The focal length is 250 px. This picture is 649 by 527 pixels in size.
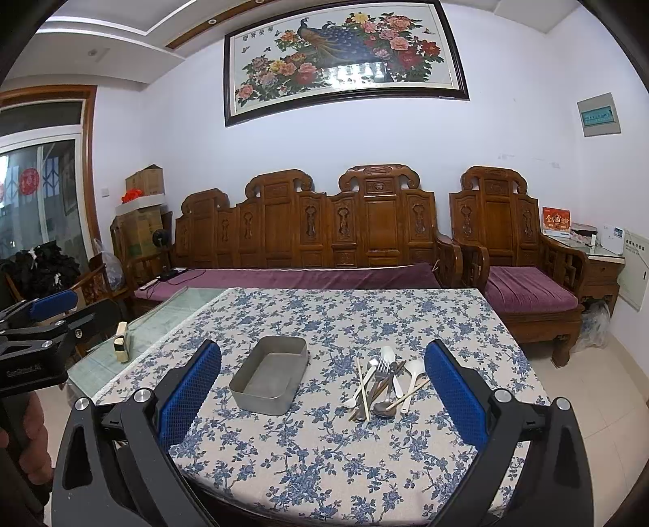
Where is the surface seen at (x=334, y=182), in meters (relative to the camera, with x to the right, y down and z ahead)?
(0.072, -0.611, 1.598)

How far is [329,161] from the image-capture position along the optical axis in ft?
5.122

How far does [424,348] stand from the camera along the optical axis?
1.901ft

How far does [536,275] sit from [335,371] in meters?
1.348

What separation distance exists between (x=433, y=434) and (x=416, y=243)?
50.65 inches

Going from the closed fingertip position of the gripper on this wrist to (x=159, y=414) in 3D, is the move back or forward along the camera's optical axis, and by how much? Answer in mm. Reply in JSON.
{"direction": "back", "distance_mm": 68}

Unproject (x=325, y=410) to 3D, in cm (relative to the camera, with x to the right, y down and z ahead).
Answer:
(0.4, 26.4, 43.5)

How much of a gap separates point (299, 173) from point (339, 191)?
304 millimetres

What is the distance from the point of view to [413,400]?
0.426m

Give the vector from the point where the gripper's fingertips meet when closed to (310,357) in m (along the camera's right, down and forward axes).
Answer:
(-0.033, 0.172, 0.472)

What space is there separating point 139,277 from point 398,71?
2410 millimetres

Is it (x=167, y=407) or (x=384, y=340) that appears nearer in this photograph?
(x=167, y=407)

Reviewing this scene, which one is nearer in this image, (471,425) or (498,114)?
(471,425)

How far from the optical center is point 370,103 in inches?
53.47

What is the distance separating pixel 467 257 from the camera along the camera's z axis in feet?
3.415

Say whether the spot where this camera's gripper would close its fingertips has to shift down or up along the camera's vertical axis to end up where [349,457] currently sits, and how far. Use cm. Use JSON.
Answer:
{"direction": "down", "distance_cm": 26.2}

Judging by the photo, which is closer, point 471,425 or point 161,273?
point 471,425

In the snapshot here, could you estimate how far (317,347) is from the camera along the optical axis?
64.2 centimetres

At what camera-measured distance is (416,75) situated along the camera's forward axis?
119.5 cm

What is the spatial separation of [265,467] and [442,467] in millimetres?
283

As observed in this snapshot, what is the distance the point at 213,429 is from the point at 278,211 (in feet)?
4.967

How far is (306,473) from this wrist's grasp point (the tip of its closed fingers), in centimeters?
32.6

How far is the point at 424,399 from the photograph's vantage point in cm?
42.0

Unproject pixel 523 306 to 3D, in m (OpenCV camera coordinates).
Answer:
(0.885, 0.145, 0.834)

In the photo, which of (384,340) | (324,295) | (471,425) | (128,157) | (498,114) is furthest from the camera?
(128,157)

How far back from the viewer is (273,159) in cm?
164.5

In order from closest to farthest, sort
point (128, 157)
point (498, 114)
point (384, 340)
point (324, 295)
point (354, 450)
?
point (354, 450) → point (384, 340) → point (324, 295) → point (498, 114) → point (128, 157)
